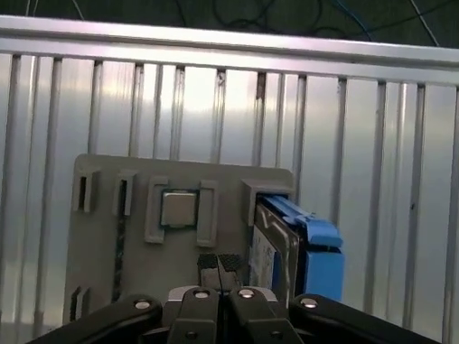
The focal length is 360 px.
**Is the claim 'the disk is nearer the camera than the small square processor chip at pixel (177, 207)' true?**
Yes.

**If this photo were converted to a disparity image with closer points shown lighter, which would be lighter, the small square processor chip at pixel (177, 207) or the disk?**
The disk.

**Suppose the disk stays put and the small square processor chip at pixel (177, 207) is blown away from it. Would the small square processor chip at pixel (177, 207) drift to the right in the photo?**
No.

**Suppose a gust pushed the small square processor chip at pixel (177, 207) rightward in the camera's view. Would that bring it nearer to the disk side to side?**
Yes.

